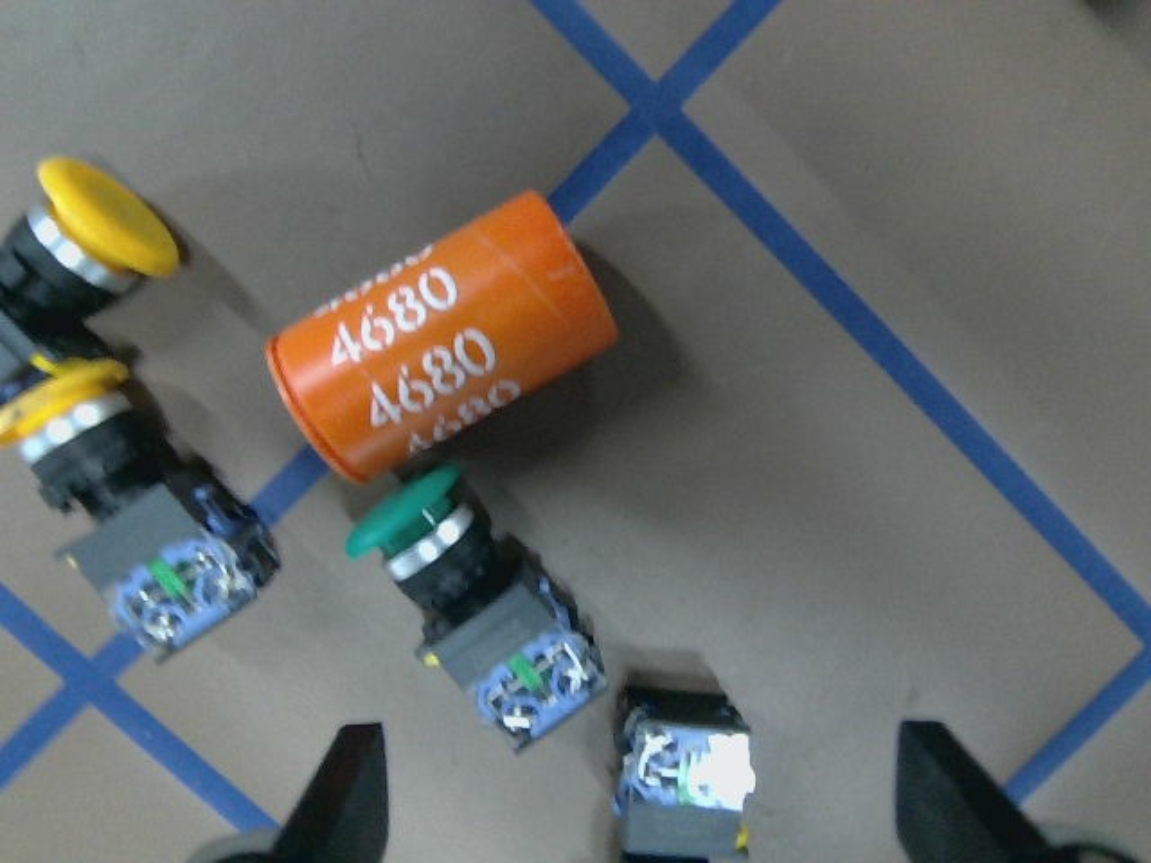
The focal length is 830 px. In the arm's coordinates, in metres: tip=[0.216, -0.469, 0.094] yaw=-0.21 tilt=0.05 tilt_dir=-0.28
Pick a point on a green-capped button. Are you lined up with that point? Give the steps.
Green-capped button: pixel (421, 504)
Going straight down, the gripper lands at: (606, 587)
Error right in the picture ≈ -0.050 m
Error up in the picture ≈ 0.034 m
Picture right, in the arm's axes = (cos(yaw), sin(yaw)) = (cos(-0.21), sin(-0.21)) = (0.978, -0.208)
Picture up, in the arm's axes = (-sin(yaw), cos(yaw)) = (0.208, 0.978)
Move = error right × picture right + error up × picture up = -0.050 × (0.978, -0.208) + 0.034 × (0.208, 0.978) = (-0.042, 0.044) m
New position = tip + move = (0.216, -0.469) + (-0.042, 0.044) = (0.174, -0.425) m
Distance to move = √((-0.042)² + 0.044²) = 0.061 m
Lined up (within 0.02 m)? 0.061 ≥ 0.02, so no
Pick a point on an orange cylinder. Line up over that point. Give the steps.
Orange cylinder: pixel (486, 315)
Going straight down, the gripper lands at: (606, 587)
Error right in the picture ≈ -0.033 m
Error up in the picture ≈ 0.082 m
Picture right, in the arm's axes = (cos(yaw), sin(yaw)) = (cos(-0.21), sin(-0.21)) = (0.978, -0.208)
Picture up, in the arm's axes = (-sin(yaw), cos(yaw)) = (0.208, 0.978)
Move = error right × picture right + error up × picture up = -0.033 × (0.978, -0.208) + 0.082 × (0.208, 0.978) = (-0.015, 0.087) m
New position = tip + move = (0.216, -0.469) + (-0.015, 0.087) = (0.201, -0.382) m
Distance to move = √((-0.015)² + 0.087²) = 0.088 m
Lined up before moving (within 0.02 m)? 0.088 ≥ 0.02, so no
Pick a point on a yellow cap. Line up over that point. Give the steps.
Yellow cap: pixel (98, 211)
Going straight down, the gripper lands at: (606, 587)
Error right in the picture ≈ -0.129 m
Error up in the picture ≈ 0.108 m
Picture right, in the arm's axes = (cos(yaw), sin(yaw)) = (cos(-0.21), sin(-0.21)) = (0.978, -0.208)
Picture up, in the arm's axes = (-sin(yaw), cos(yaw)) = (0.208, 0.978)
Move = error right × picture right + error up × picture up = -0.129 × (0.978, -0.208) + 0.108 × (0.208, 0.978) = (-0.104, 0.132) m
New position = tip + move = (0.216, -0.469) + (-0.104, 0.132) = (0.112, -0.337) m
Distance to move = √((-0.104)² + 0.132²) = 0.168 m
Lined up before moving (within 0.02 m)? 0.168 ≥ 0.02, so no
